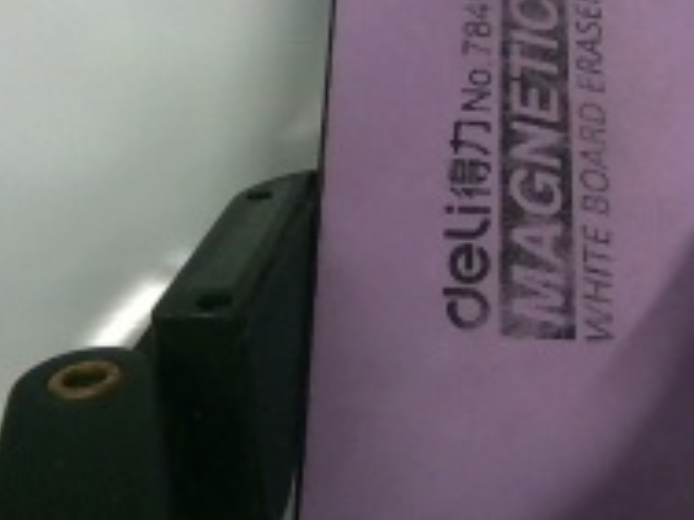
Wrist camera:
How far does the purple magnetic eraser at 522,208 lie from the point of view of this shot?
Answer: 8 centimetres.
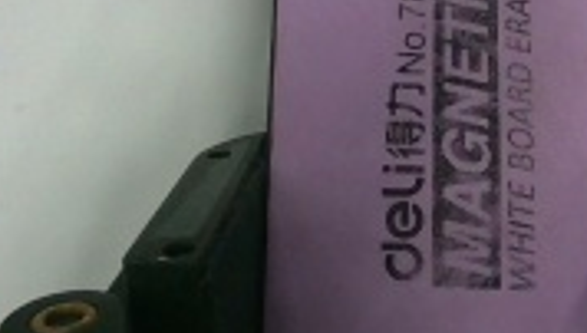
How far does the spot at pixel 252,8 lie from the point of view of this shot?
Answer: 13 centimetres.
